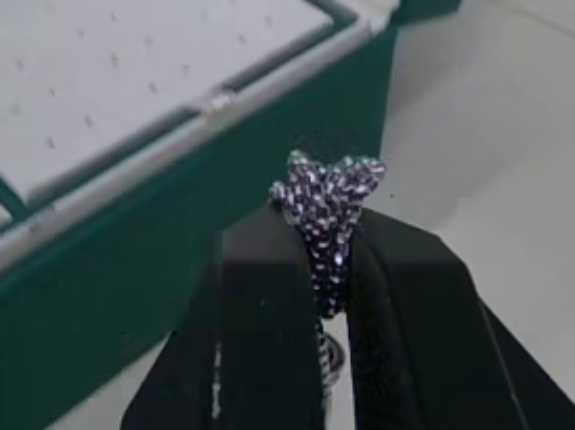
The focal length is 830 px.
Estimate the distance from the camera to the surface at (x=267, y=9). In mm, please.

Roughly 206 mm from the viewpoint.

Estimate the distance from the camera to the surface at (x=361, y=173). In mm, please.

Roughly 104 mm from the viewpoint.

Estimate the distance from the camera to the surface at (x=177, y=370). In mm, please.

Roughly 72 mm from the viewpoint.

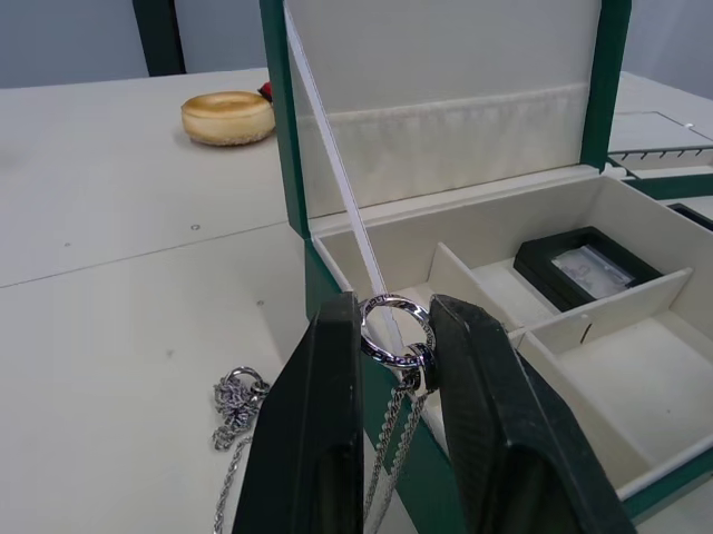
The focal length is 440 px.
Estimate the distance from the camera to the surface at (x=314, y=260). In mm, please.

Roughly 223 mm from the viewpoint.

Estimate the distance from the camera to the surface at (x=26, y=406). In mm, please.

Roughly 215 mm from the viewpoint.

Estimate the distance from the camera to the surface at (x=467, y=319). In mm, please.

Roughly 82 mm from the viewpoint.

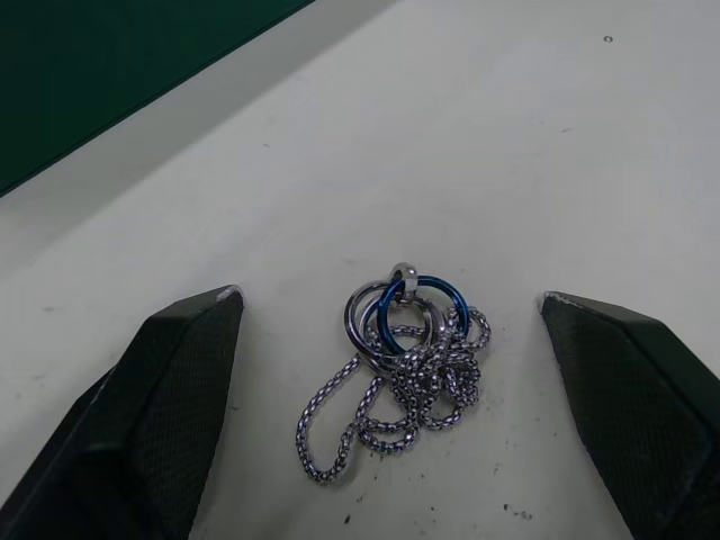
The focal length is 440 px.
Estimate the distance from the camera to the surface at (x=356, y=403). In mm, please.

Roughly 93 mm from the viewpoint.

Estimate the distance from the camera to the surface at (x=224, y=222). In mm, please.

Roughly 114 mm from the viewpoint.

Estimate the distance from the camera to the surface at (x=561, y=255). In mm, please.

Roughly 112 mm from the viewpoint.

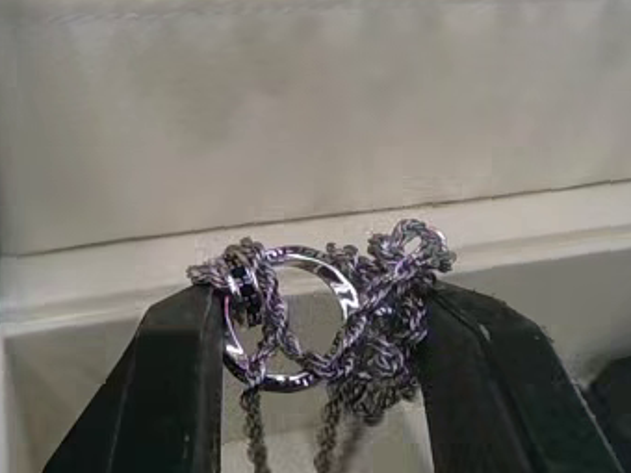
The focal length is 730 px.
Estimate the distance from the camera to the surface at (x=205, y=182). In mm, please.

Roughly 154 mm from the viewpoint.

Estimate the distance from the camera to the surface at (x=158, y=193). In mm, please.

Roughly 152 mm from the viewpoint.

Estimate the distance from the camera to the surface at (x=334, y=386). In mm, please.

Roughly 94 mm from the viewpoint.

